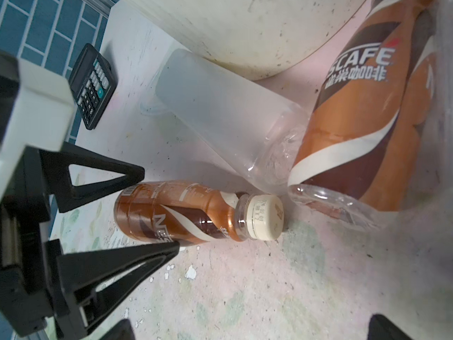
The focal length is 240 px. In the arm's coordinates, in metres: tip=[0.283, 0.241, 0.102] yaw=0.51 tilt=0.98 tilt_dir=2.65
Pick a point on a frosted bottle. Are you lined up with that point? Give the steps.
Frosted bottle: pixel (215, 107)
Spot straight below the gripper: (328, 305)
Gap right in the picture ≈ -0.050 m
Gap up in the picture ≈ 0.134 m
Picture right, in the arm's axes = (cos(yaw), sin(yaw)) = (cos(0.51), sin(0.51)) = (0.873, 0.488)
Picture up, in the arm's axes = (-sin(yaw), cos(yaw)) = (-0.488, 0.873)
Move = gap right × picture right + gap up × picture up = -0.050 × (0.873, 0.488) + 0.134 × (-0.488, 0.873) = (-0.109, 0.093) m
New position = tip + move = (0.283, 0.241) + (-0.109, 0.093) = (0.174, 0.334) m
Length of the move = √((-0.109)² + 0.093²) = 0.143 m
Lined up (within 0.02 m)? 0.143 ≥ 0.02, so no
